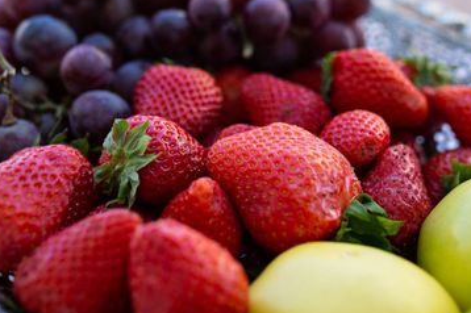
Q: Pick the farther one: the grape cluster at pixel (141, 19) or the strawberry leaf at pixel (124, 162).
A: The grape cluster is farther.
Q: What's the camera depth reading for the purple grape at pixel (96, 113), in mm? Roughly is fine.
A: Roughly 362 millimeters from the viewpoint.
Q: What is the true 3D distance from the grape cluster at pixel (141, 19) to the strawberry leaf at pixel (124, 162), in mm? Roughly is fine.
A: They're about 103 millimeters apart.
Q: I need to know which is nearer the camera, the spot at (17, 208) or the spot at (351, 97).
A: It's the spot at (17, 208).
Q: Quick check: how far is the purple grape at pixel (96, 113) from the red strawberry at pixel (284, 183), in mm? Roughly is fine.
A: About 86 millimeters.
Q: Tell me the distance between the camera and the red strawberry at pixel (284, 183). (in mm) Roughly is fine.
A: I'd estimate 317 millimeters.
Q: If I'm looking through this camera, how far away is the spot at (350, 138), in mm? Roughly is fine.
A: Estimated at 350 millimeters.
